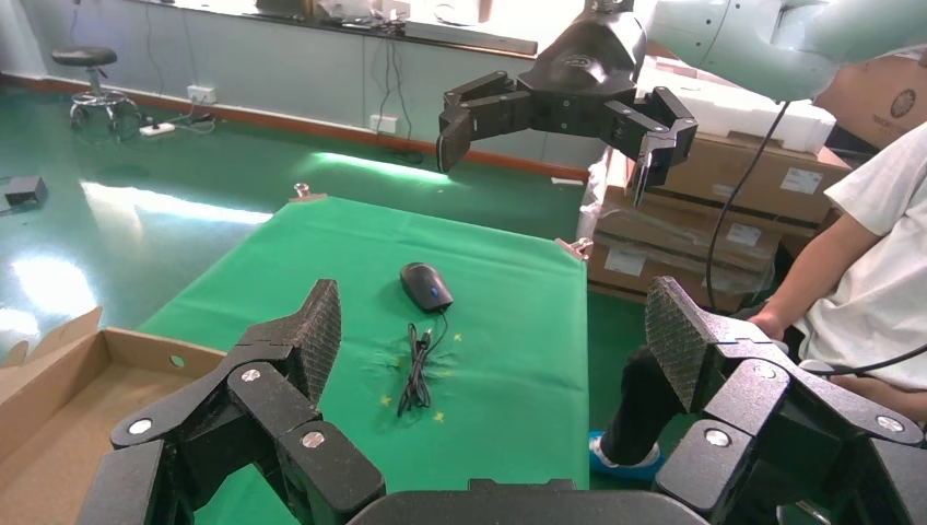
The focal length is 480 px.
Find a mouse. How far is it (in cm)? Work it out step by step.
Position in the image: (426, 286)
Edges: (409, 297), (442, 278)
Span in the image = sqrt((442 - 409)^2 + (297 - 278)^2) = 38 px
True span: about 5.9 cm
Distance from the camera = focal length * true span / span in the image = 480 * 5.9 / 38 = 74.5 cm
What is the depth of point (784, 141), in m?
1.750
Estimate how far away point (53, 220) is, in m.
2.222
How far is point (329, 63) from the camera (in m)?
3.122
